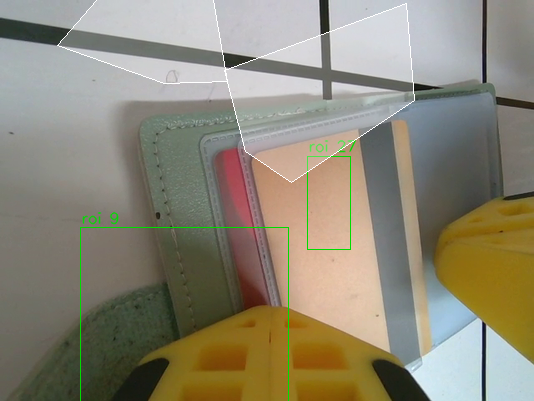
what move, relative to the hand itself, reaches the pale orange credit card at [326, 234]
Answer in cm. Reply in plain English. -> Roughly 1.7 cm to the right, 2.0 cm up and 1.6 cm forward.
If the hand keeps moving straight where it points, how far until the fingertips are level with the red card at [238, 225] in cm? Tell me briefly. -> The red card at [238, 225]: 0.6 cm.
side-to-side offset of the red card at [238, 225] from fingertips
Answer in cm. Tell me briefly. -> Approximately 0.9 cm to the left.
